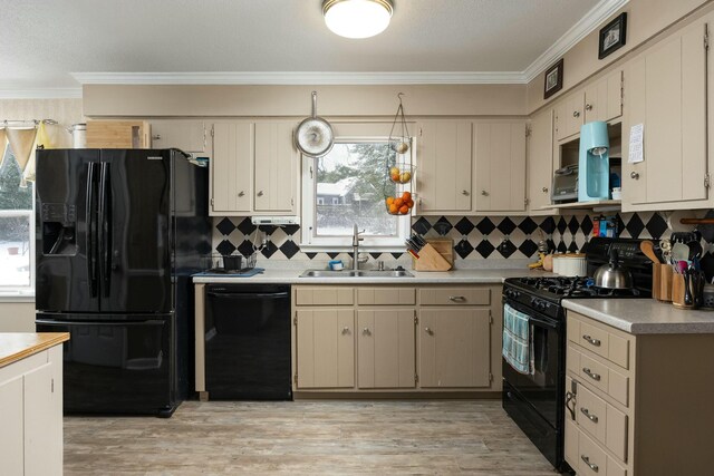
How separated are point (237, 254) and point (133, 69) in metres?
1.64

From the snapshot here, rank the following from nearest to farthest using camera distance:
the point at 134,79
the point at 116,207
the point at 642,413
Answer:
the point at 642,413, the point at 116,207, the point at 134,79

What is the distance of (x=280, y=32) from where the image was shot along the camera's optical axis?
9.02 ft

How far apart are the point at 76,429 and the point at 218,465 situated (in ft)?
3.66

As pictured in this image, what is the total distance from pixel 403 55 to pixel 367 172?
0.99 meters

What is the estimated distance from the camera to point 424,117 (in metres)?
3.52

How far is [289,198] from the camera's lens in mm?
3510

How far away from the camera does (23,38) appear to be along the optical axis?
282cm

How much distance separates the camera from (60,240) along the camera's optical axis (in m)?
2.97

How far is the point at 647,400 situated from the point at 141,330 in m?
2.86

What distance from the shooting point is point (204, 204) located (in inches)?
138

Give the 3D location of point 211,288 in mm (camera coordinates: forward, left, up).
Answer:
(3166, 1059, -365)

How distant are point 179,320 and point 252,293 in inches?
20.8

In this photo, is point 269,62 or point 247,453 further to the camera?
point 269,62

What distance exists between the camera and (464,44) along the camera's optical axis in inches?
115

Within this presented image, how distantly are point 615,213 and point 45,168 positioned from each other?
12.5 ft

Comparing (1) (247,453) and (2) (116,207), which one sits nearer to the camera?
(1) (247,453)

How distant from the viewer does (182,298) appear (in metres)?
3.08

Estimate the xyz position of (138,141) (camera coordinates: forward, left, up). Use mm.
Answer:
(3344, 1675, 746)

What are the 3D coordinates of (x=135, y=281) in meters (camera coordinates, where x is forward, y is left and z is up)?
(2.91, 1.48, -0.29)

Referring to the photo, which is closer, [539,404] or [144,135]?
[539,404]

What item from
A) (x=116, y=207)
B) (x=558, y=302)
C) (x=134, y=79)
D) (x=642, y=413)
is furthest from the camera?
(x=134, y=79)

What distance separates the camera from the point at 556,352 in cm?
222
